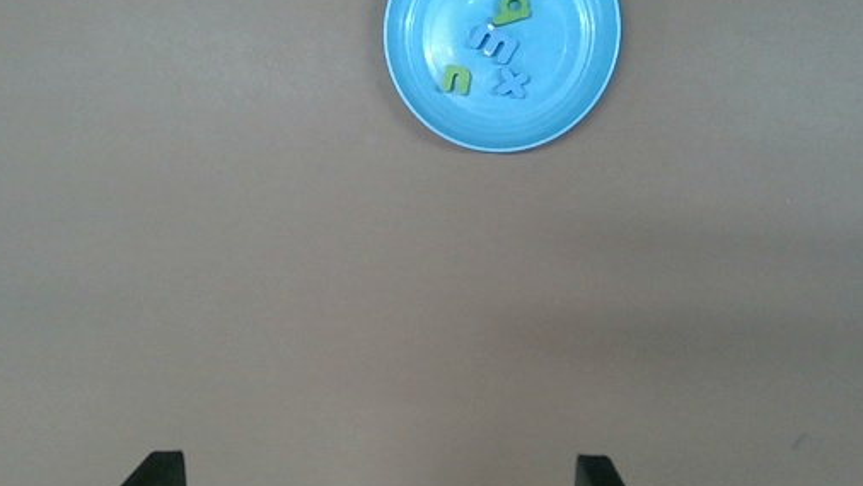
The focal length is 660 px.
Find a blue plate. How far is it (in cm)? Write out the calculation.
Position in the image: (502, 34)
Endpoints: (384, 30), (619, 30)
Span in the image = 619 - 384 = 235 px
Actual span ≈ 19.9 cm
Distance = focal length × actual span / span in the image = 660 × 19.9 / 235 = 55.9 cm
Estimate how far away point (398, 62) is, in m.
0.571
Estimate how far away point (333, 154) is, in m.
0.606
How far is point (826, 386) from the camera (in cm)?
62.0
